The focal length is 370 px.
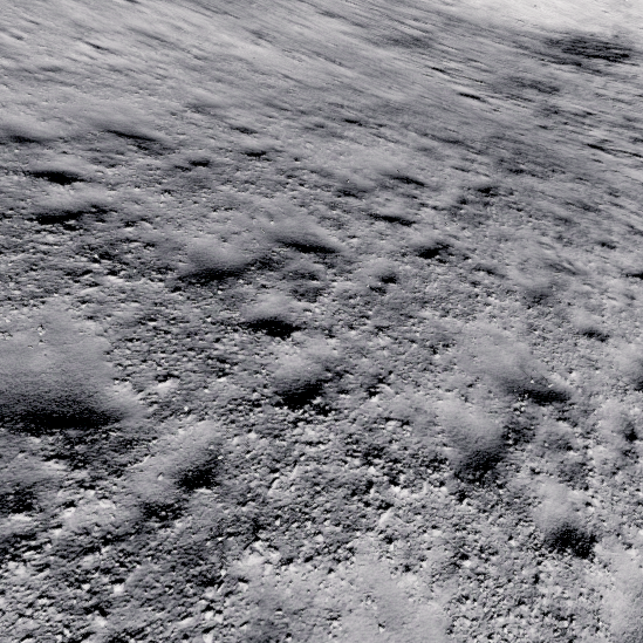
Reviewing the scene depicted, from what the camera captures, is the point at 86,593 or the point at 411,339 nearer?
the point at 86,593

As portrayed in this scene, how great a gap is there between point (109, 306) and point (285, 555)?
130 inches

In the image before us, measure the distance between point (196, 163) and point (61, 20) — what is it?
21.6 ft

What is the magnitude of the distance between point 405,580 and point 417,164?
9.26 meters

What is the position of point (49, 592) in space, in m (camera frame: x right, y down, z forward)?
(-1.90, 1.90, 2.56)

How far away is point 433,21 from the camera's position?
94.0 ft

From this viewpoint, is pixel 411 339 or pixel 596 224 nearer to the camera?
pixel 411 339

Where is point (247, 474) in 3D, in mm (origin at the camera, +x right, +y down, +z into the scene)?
(-688, 1439, 3442)

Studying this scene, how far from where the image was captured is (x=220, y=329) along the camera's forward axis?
454cm

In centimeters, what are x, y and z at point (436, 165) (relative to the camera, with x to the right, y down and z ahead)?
(302, -407, 1003)

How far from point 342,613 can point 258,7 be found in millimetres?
20245

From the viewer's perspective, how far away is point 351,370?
462cm

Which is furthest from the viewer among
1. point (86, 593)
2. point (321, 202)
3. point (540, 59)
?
point (540, 59)

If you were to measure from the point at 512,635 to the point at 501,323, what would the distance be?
421cm

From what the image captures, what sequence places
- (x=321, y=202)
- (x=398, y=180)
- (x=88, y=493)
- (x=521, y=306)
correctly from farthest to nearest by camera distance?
(x=398, y=180) → (x=321, y=202) → (x=521, y=306) → (x=88, y=493)

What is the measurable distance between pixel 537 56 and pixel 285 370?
37.2 meters

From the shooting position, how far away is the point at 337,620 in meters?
2.85

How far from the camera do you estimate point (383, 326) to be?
5.33 meters

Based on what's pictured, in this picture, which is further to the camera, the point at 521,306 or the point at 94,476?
the point at 521,306

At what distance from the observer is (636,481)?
469 centimetres

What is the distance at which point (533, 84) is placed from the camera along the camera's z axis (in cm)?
2170

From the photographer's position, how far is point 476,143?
12204 mm

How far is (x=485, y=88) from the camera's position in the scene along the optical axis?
714 inches
